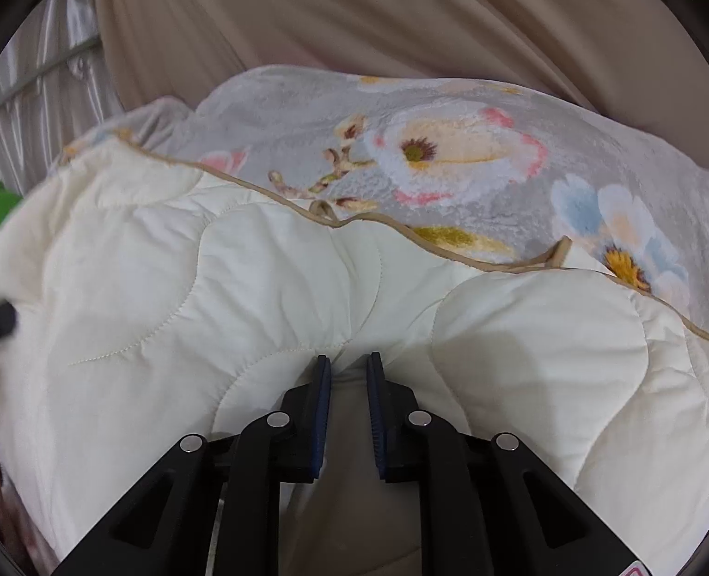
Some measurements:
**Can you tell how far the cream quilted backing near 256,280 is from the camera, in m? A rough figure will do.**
Approximately 0.12 metres.

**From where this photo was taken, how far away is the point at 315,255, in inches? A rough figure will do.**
It's about 5 inches away.

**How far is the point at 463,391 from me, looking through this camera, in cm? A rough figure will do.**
It's roughly 10 centimetres from the lens.

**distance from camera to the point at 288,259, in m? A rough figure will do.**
Somewhere near 0.13 metres.

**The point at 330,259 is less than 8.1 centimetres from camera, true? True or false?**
false

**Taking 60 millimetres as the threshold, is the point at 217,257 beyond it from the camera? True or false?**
true

